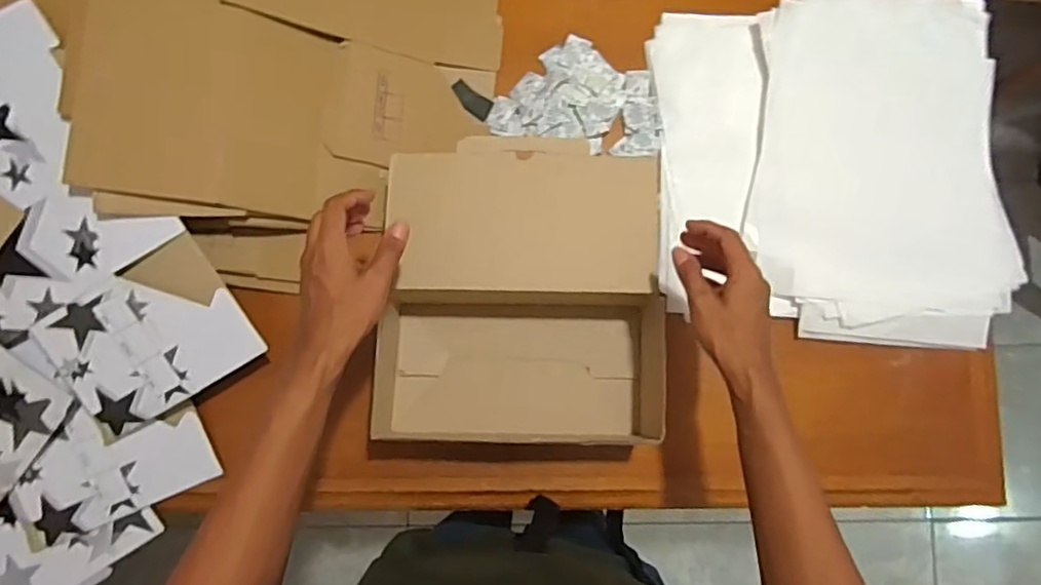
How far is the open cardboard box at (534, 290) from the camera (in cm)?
70.6
